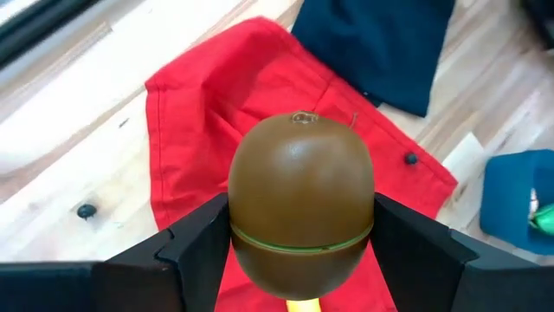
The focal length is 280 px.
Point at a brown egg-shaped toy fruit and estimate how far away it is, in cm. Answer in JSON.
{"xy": [301, 195], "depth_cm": 7.9}
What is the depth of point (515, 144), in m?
0.415
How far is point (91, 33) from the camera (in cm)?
28.7
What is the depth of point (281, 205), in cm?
8.0
